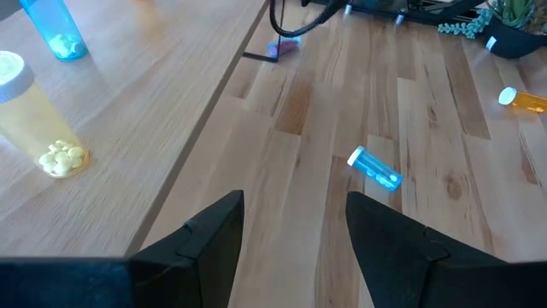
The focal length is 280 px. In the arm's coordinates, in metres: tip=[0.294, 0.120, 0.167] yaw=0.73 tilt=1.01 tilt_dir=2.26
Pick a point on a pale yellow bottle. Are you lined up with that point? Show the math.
Pale yellow bottle: at (35, 127)
Spot straight below the gripper: (275, 298)
Gap right in the picture ≈ -0.119 m
Gap up in the picture ≈ 0.033 m
Picture right, in the arm's axes = (cos(yaw), sin(yaw)) = (cos(0.73), sin(0.73)) = (0.745, 0.667)
Picture up, in the arm's axes = (-sin(yaw), cos(yaw)) = (-0.667, 0.745)
Move = gap right × picture right + gap up × picture up = -0.119 × (0.745, 0.667) + 0.033 × (-0.667, 0.745) = (-0.111, -0.055) m
Target = tip + move = (0.294, 0.120) + (-0.111, -0.055) = (0.183, 0.065) m
Length of the move = √((-0.111)² + (-0.055)²) = 0.124 m
Lined up (within 0.02 m)? 0.124 ≥ 0.02, so no
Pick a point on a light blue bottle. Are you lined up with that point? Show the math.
Light blue bottle: at (361, 161)
Spot straight below the gripper: (275, 298)
Gap right in the picture ≈ 0.102 m
Gap up in the picture ≈ 0.147 m
Picture right, in the arm's axes = (cos(yaw), sin(yaw)) = (cos(0.73), sin(0.73)) = (0.745, 0.667)
Picture up, in the arm's axes = (-sin(yaw), cos(yaw)) = (-0.667, 0.745)
Move = gap right × picture right + gap up × picture up = 0.102 × (0.745, 0.667) + 0.147 × (-0.667, 0.745) = (-0.022, 0.178) m
Target = tip + move = (0.294, 0.120) + (-0.022, 0.178) = (0.272, 0.298) m
Length of the move = √((-0.022)² + 0.178²) = 0.179 m
Lined up (within 0.02 m)? 0.179 ≥ 0.02, so no
